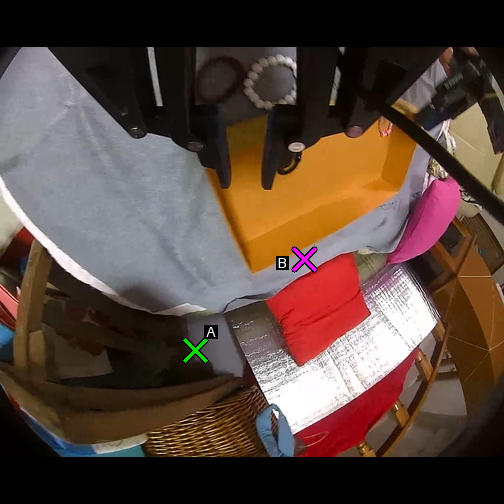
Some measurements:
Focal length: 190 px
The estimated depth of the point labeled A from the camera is 79.6 cm.
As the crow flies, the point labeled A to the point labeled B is 70.6 cm.
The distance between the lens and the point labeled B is 50.3 cm.
